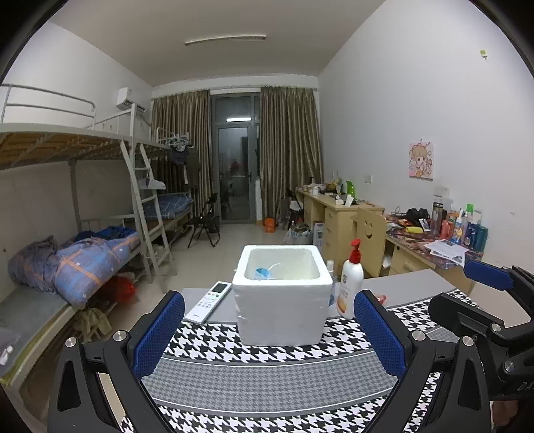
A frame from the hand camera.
Question: how far away is the white remote from the camera in this shot
Answer in cm.
Answer: 50.6

Question: will need to grip the white foam box, how wide is it
Answer in cm.
Answer: 16.9

Question: Need the farther of the white pump bottle and the houndstooth cloth from the camera.
Answer: white pump bottle

